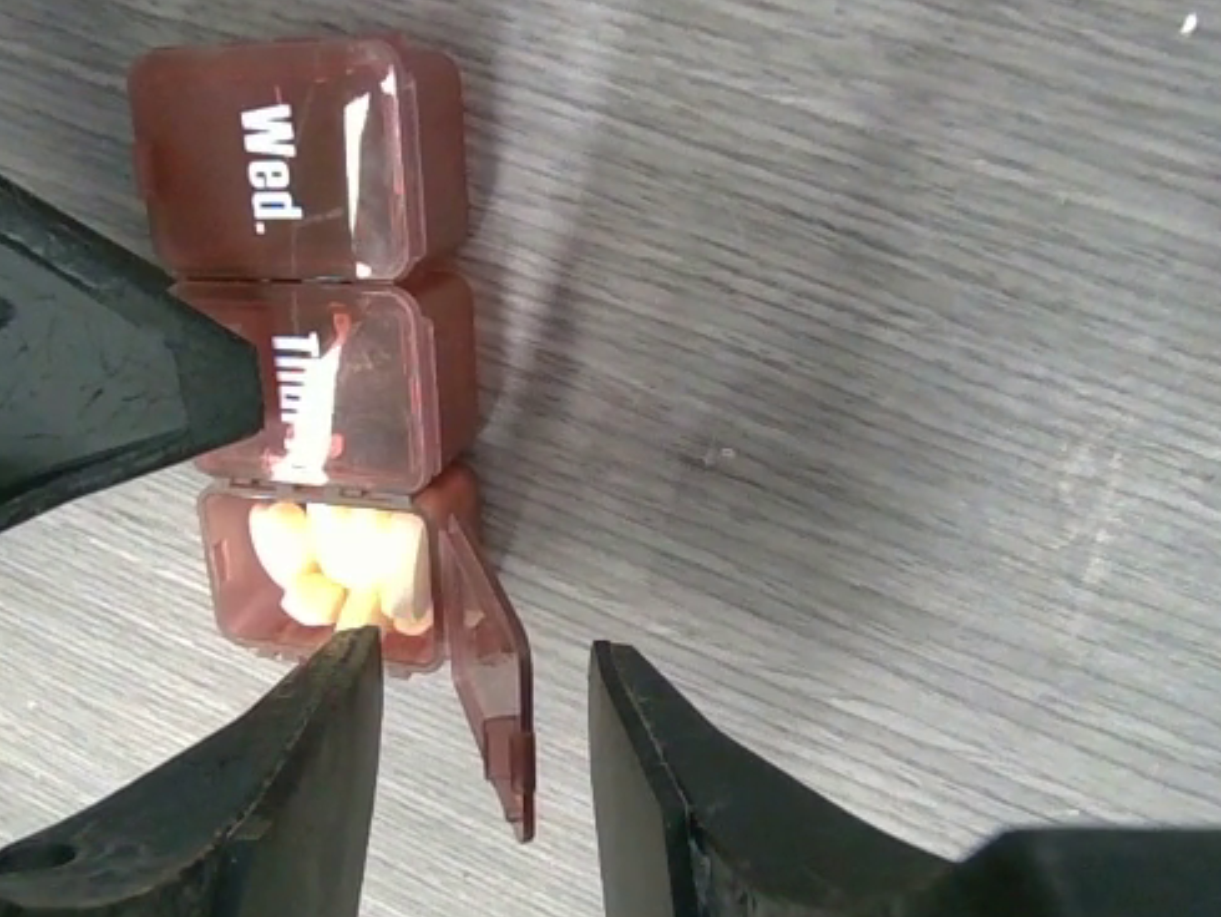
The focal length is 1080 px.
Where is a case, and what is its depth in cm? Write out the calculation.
Location: (302, 173)
Edge pixels: (138, 169), (462, 155)
Size in pixels = sqrt((462 - 138)^2 + (169 - 155)^2) = 324 px
Actual size: about 4.2 cm
Depth = focal length * actual size / size in pixels = 1080 * 4.2 / 324 = 14.0 cm
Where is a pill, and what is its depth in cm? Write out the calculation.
Location: (282, 539)
Edge pixels: (275, 504), (289, 585)
Size in pixels = sqrt((289 - 275)^2 + (585 - 504)^2) = 82 px
Actual size: about 1.3 cm
Depth = focal length * actual size / size in pixels = 1080 * 1.3 / 82 = 17.1 cm
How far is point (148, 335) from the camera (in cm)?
13.0
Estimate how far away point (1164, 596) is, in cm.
14.0
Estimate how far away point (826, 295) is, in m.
0.14
